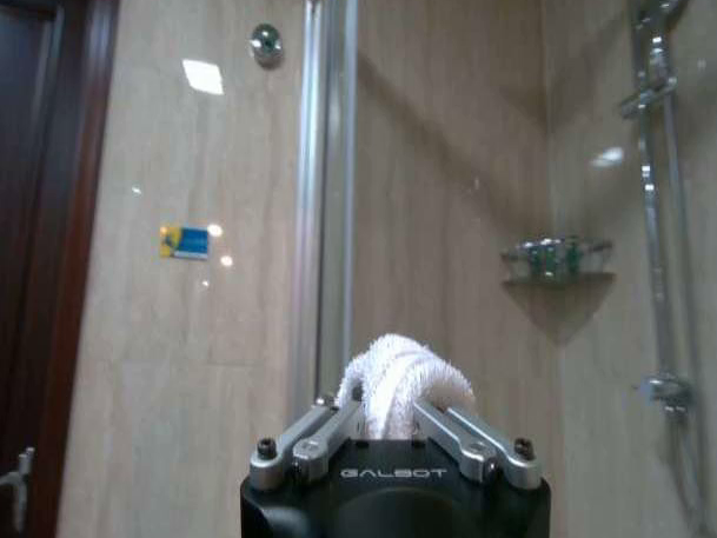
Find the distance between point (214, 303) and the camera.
100.7cm
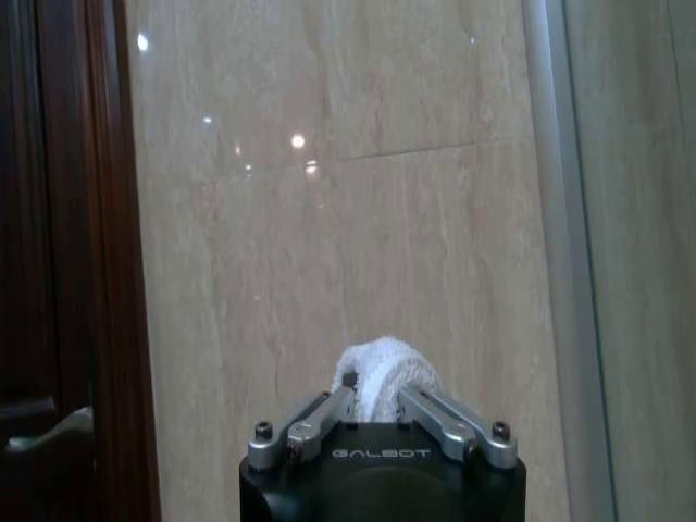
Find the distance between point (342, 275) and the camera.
42.1cm
